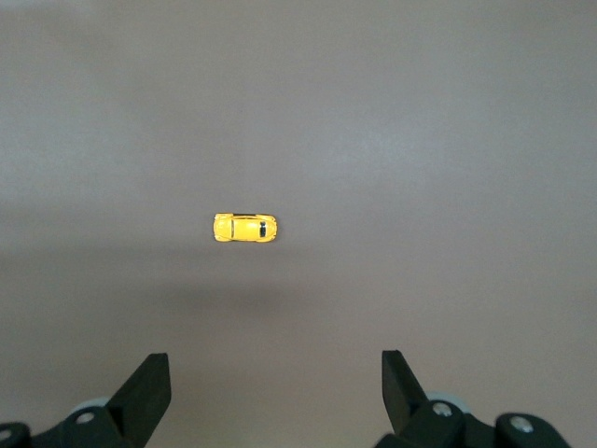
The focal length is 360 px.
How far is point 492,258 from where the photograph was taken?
1.949ft

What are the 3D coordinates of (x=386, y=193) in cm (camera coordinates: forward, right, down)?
(59.1, 14.0, -5.2)

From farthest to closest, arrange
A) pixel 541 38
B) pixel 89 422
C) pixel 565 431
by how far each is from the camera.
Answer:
pixel 565 431 → pixel 541 38 → pixel 89 422

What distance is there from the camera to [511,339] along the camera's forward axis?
23.92 inches

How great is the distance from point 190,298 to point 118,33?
0.455 meters

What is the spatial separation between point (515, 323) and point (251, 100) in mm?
576

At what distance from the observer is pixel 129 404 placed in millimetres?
116

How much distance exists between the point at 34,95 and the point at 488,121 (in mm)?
745

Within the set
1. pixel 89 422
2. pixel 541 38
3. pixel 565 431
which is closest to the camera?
pixel 89 422

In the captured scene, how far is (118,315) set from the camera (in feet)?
2.067

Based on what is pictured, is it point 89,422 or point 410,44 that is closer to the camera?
point 89,422

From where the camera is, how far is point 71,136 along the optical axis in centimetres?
60.1

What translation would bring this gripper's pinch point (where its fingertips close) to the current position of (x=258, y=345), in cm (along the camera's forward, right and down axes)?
(46.5, -6.2, 15.0)

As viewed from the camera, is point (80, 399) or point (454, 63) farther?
point (80, 399)

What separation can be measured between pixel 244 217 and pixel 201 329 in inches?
8.51

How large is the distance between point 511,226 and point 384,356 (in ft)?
1.761

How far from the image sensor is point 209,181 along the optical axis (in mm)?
600

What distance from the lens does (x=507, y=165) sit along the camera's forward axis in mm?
576

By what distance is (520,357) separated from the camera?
0.610 metres

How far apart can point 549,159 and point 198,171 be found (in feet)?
1.869

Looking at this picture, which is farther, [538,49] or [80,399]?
[80,399]

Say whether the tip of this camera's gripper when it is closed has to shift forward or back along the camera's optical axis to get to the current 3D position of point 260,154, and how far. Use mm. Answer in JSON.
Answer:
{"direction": "forward", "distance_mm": 428}

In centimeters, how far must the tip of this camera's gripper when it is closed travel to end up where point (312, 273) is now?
44.9

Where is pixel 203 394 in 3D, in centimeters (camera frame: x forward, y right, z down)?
(64.2, -17.4, 30.2)

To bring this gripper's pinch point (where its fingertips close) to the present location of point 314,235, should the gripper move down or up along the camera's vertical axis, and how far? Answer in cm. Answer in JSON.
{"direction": "up", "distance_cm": 4.3}

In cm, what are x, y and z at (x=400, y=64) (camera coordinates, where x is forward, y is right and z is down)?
(56.7, 15.8, -25.4)

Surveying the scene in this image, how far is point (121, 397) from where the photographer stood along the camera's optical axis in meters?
0.114
